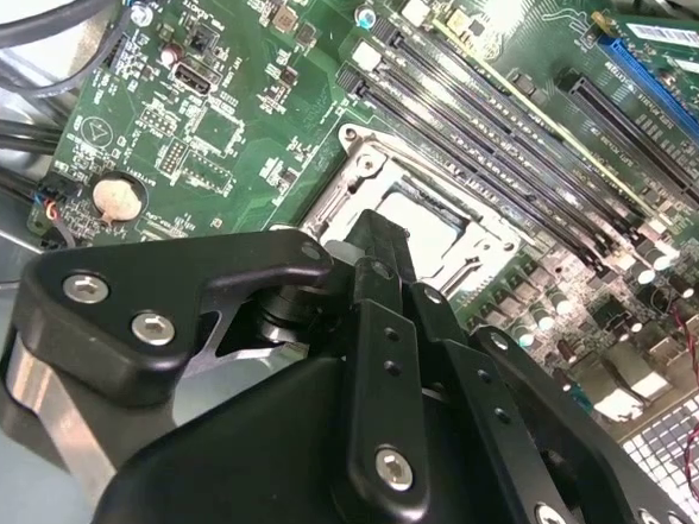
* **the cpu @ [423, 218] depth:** 21cm
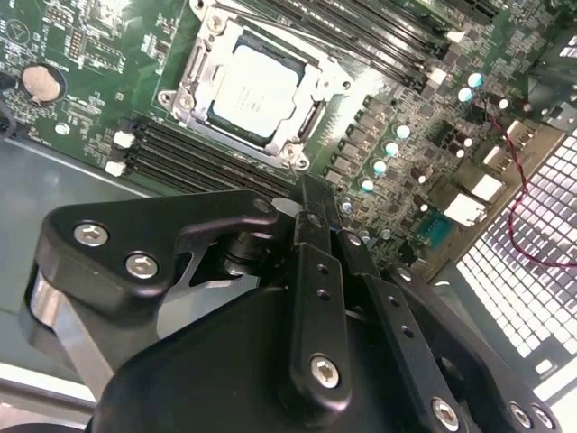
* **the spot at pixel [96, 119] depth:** 22cm
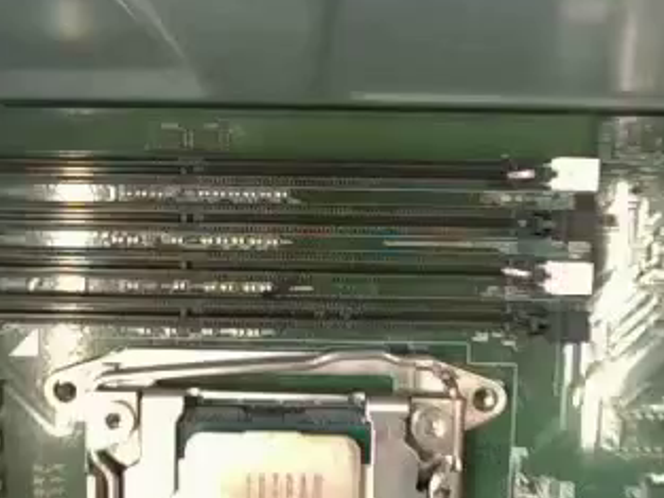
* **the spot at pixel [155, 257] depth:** 18cm
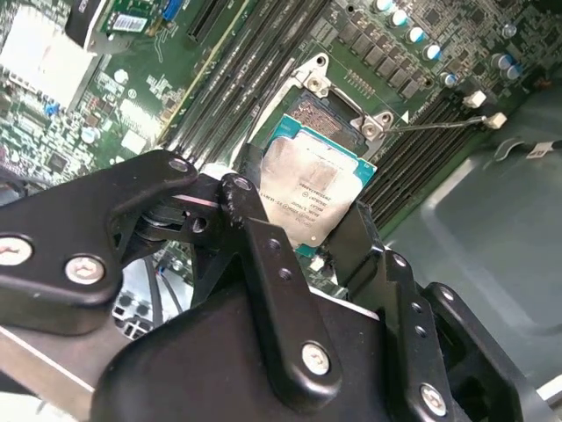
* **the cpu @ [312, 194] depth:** 15cm
